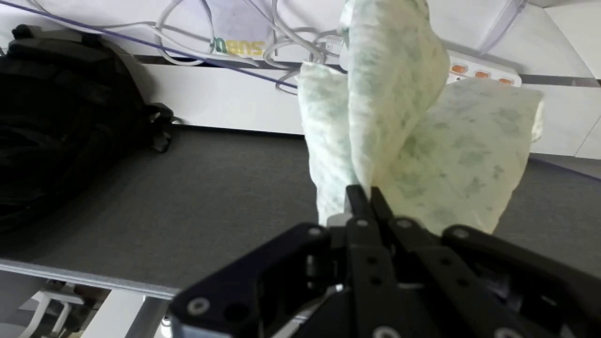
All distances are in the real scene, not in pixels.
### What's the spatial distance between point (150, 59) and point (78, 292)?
~2676 mm

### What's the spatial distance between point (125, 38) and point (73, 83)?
~140 mm

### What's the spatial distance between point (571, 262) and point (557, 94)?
~305 mm

